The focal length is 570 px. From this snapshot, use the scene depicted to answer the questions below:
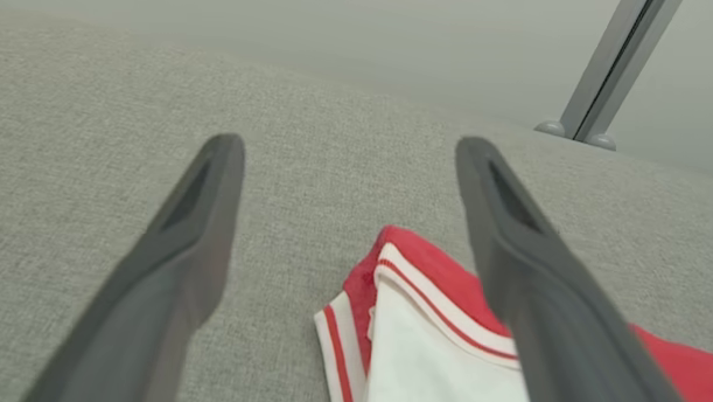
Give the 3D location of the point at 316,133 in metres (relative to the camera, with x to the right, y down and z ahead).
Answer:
(-0.025, -0.042, 0.354)

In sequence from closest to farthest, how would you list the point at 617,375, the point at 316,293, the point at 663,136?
1. the point at 617,375
2. the point at 316,293
3. the point at 663,136

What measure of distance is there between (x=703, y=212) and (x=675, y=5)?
1.212 feet

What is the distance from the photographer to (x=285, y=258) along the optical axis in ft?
0.858

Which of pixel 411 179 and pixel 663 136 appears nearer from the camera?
pixel 411 179

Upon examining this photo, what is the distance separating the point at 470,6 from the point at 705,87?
319mm

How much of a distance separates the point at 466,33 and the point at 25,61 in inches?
19.25

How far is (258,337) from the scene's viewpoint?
8.99 inches

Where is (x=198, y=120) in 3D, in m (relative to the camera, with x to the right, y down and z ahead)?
(-0.093, -0.047, 0.334)

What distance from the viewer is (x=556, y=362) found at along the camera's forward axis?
69 mm

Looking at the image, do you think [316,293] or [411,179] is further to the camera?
[411,179]

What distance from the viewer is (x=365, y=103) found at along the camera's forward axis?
1.331 feet

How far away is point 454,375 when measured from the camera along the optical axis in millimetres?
218

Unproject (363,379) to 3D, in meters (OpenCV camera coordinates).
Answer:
(0.003, 0.064, 0.219)

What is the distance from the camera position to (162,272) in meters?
0.076

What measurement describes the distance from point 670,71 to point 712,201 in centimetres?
35.6

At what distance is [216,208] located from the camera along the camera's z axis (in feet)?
0.282

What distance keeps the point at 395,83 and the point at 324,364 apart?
0.550 meters

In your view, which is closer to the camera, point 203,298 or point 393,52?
point 203,298

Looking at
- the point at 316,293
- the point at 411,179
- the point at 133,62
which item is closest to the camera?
the point at 316,293

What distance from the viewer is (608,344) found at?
0.067m

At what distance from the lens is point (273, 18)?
2.281ft

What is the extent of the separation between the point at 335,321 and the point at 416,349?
1.40 inches
